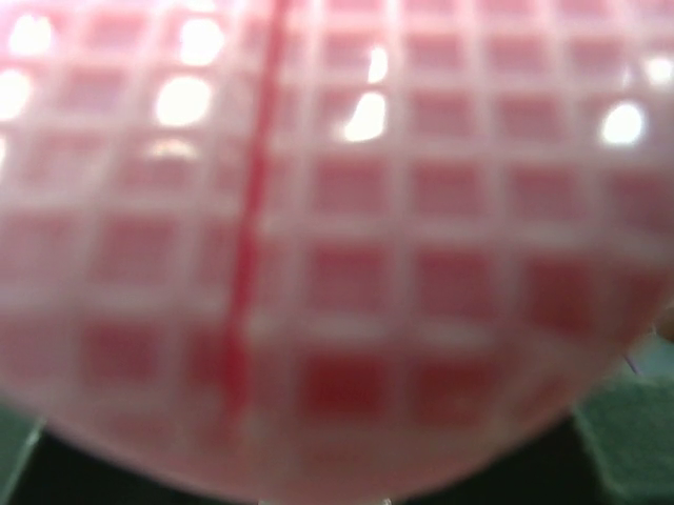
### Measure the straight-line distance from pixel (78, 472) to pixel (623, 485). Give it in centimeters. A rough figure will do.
It comes to 4 centimeters.

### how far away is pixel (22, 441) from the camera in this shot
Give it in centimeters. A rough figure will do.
It's roughly 3 centimeters from the lens.

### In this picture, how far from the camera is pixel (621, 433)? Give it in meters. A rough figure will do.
The depth is 0.03 meters.

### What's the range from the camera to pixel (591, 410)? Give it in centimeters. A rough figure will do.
Its depth is about 3 centimeters.

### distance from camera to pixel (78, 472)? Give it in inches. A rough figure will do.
Somewhere near 1 inch.

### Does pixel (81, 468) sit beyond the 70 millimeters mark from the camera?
No

